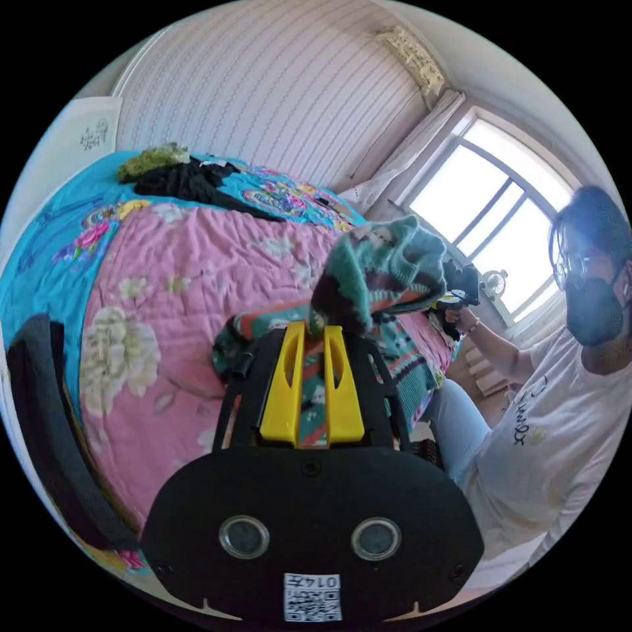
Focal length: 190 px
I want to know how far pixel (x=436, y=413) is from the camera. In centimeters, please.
Around 59.5 cm.
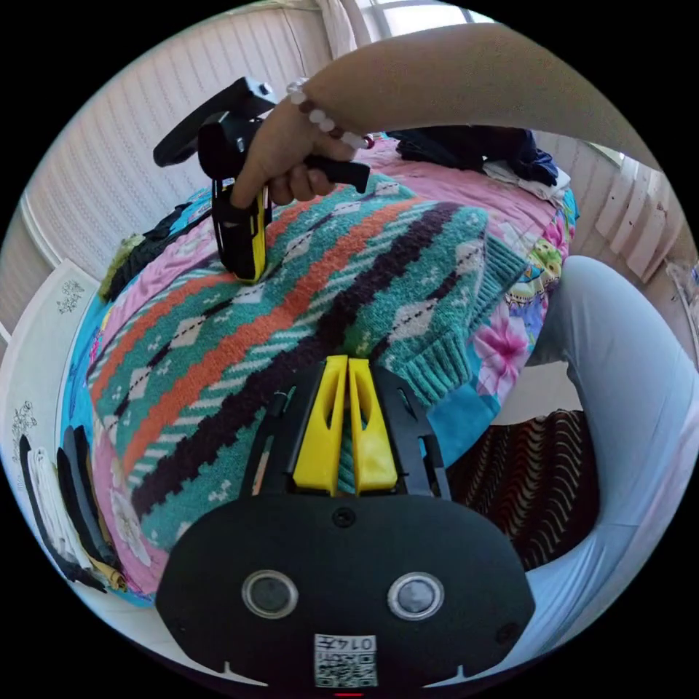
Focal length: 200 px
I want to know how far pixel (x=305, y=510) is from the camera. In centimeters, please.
Around 4.6 cm.
